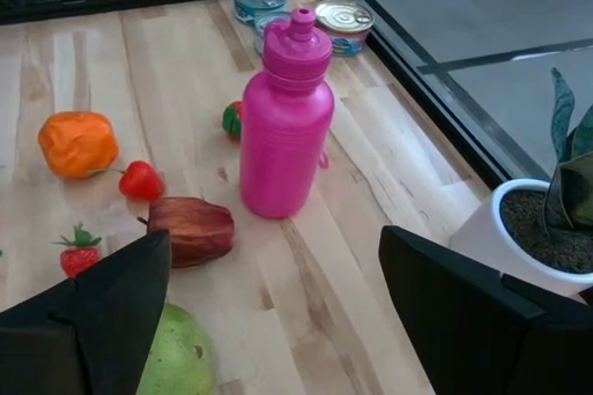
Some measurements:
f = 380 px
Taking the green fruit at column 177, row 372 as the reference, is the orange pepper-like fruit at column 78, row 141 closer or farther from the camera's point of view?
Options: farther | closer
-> farther
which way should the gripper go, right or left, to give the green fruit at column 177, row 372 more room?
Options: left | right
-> right
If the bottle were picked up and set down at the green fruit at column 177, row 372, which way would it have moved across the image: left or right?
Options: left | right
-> left
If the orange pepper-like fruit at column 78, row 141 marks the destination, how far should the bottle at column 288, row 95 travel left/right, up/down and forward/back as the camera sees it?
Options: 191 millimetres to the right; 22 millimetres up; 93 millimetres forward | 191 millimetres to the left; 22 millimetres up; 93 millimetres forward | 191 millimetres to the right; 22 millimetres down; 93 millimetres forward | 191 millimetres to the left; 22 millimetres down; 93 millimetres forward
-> 191 millimetres to the left; 22 millimetres down; 93 millimetres forward
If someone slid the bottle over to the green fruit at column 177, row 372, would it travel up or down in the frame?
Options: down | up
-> down
